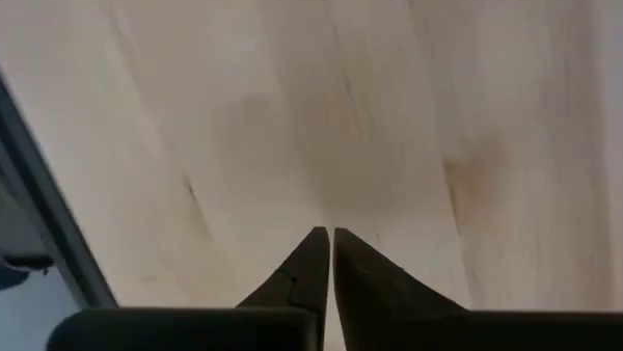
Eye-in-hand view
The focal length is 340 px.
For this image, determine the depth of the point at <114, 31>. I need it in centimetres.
Roughly 11.9 centimetres
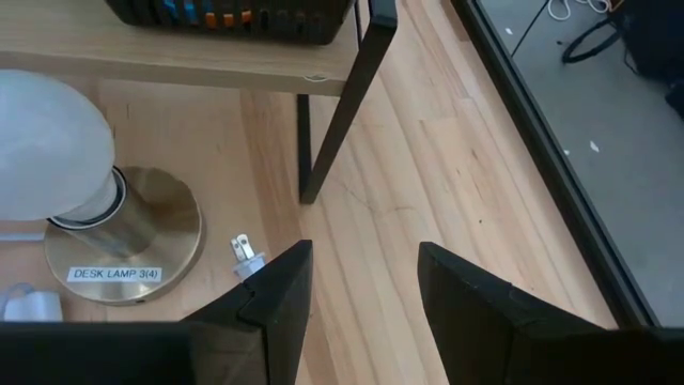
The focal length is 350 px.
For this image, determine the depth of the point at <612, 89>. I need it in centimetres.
Roughly 176.3 centimetres
